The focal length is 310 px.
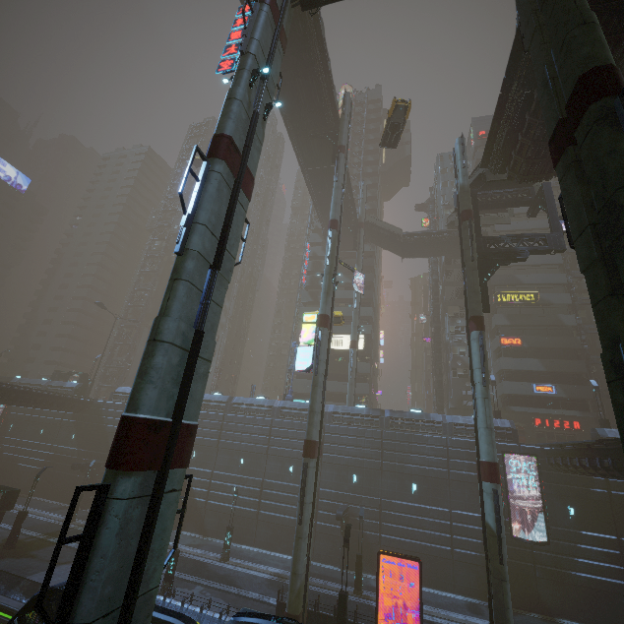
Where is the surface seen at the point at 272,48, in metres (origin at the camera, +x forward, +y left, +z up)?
(13.67, 1.73, 11.44)

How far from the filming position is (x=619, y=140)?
6734 millimetres

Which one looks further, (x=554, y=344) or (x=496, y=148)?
(x=554, y=344)

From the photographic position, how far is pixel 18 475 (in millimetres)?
40765

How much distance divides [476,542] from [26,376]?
84.8m

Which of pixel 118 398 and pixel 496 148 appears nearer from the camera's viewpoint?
pixel 496 148

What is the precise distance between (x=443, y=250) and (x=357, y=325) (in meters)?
18.5

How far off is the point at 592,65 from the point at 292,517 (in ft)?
118

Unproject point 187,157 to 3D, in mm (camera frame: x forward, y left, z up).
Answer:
(77900, 30826, 38163)

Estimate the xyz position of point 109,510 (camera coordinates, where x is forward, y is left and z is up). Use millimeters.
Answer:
(6410, 4123, -4042)

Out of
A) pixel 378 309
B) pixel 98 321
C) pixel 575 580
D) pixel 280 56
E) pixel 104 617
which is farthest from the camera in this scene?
pixel 98 321

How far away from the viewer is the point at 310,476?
20018 millimetres

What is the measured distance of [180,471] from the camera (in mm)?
8178

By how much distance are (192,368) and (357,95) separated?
80.9 metres

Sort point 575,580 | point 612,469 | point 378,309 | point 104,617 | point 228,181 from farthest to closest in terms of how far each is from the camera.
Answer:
point 378,309, point 575,580, point 612,469, point 228,181, point 104,617

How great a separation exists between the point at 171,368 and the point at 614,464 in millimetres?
24803

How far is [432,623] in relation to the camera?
2076 centimetres

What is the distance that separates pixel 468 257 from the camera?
2324 cm

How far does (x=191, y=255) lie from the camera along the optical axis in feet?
28.8

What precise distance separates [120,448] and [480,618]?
28967 mm

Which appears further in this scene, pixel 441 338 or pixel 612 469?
pixel 441 338

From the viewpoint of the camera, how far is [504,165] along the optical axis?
2187cm

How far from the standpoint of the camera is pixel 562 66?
343 inches
